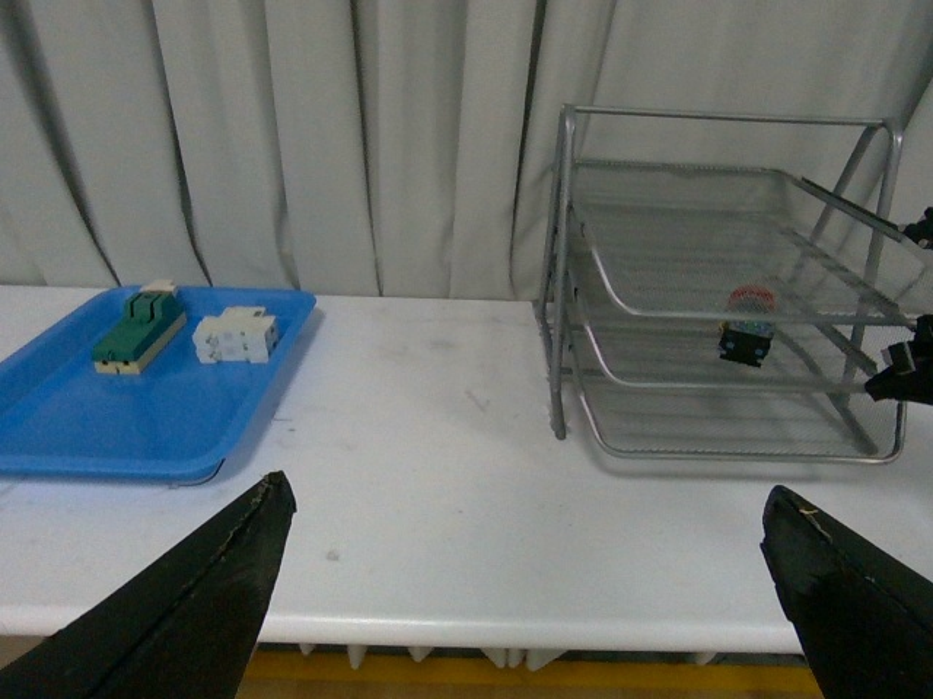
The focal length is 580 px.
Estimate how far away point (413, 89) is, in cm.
61.6
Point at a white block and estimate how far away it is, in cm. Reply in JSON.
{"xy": [236, 335], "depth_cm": 60.8}
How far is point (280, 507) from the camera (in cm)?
9.6
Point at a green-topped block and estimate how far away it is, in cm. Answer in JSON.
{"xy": [139, 328], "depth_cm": 61.9}
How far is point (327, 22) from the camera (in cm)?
57.7
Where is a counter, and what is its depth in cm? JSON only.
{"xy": [439, 439], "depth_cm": 52.5}
